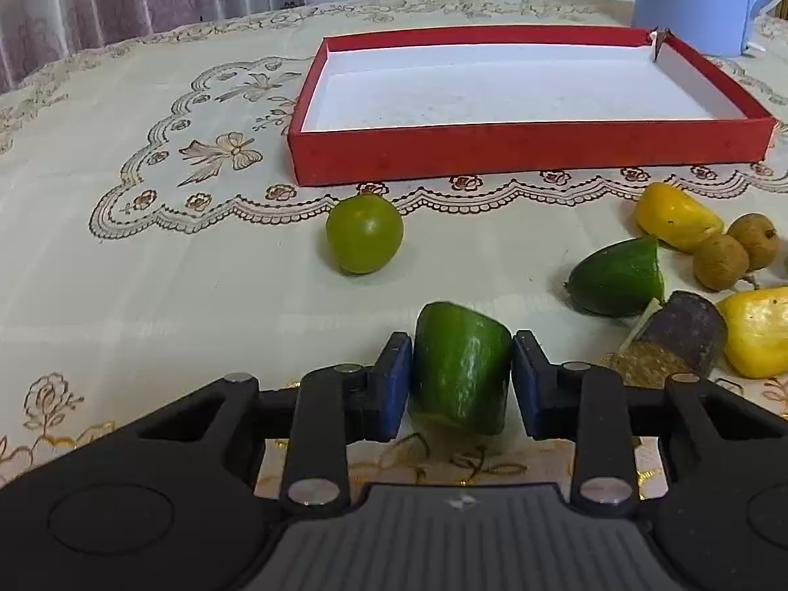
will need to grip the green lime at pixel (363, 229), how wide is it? 34 millimetres.
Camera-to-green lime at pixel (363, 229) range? 209 millimetres.
